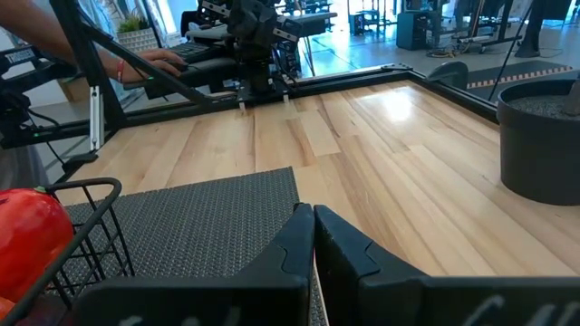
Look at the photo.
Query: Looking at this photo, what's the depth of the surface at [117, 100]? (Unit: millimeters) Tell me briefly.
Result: Approximately 698 millimetres.
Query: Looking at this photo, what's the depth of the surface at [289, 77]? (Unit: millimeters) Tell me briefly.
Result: Approximately 773 millimetres.
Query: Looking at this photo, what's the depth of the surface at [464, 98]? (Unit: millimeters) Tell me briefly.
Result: Approximately 550 millimetres.
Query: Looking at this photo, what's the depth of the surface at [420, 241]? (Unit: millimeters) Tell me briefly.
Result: Approximately 284 millimetres.
